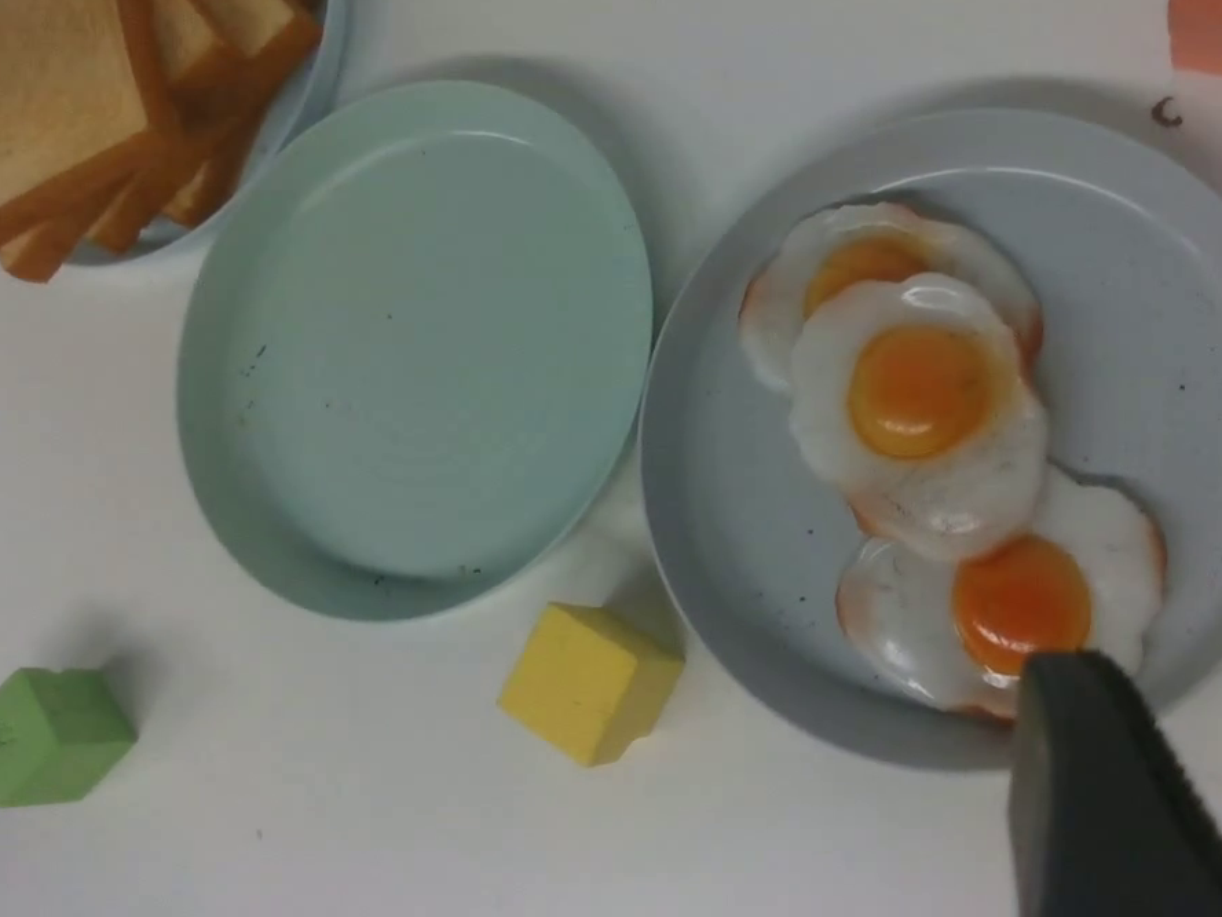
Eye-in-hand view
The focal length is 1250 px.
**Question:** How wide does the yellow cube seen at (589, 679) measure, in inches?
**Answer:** Roughly 1.8 in.

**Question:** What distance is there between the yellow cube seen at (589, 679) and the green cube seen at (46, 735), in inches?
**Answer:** Roughly 8.1 in.

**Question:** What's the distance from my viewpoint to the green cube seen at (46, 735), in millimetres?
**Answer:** Roughly 427 mm.

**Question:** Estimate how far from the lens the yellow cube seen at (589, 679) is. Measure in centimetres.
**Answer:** Roughly 35.6 cm.

